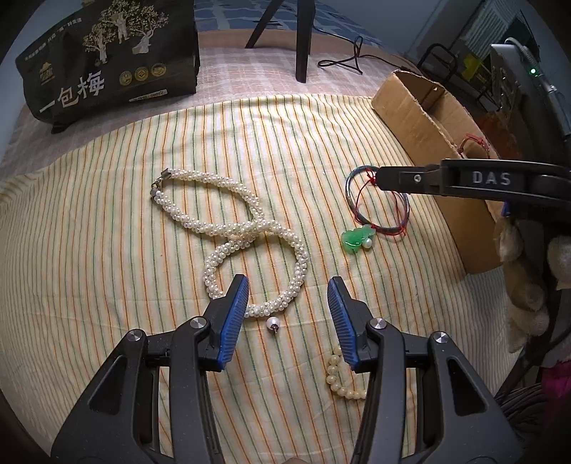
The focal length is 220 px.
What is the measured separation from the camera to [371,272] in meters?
0.165

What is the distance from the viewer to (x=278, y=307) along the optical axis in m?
0.140

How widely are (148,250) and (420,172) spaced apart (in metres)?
0.197

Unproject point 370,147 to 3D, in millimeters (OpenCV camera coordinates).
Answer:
(93, -84, 217)

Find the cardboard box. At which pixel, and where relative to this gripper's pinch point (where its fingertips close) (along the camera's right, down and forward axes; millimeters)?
[428,118], offset (146, -143, 39)

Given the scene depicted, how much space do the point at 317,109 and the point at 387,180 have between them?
124 mm

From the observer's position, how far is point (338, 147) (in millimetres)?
208

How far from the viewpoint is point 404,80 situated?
0.722ft

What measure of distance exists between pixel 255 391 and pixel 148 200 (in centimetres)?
16.2

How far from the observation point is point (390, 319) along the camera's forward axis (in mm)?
153

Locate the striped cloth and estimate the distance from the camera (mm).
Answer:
(107,250), 126 mm

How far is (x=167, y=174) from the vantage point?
153 mm

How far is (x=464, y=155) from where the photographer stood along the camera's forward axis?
0.253 meters

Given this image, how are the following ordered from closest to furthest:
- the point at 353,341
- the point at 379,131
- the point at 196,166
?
the point at 353,341
the point at 196,166
the point at 379,131

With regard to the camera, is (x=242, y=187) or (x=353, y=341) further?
(x=242, y=187)

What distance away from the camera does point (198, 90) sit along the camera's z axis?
0.685 ft

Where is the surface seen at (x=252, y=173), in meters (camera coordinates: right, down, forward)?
(-0.027, -0.042, 0.176)

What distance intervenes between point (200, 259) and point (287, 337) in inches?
3.17

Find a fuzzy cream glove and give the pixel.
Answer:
(525, 286)

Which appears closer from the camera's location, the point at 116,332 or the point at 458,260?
the point at 116,332
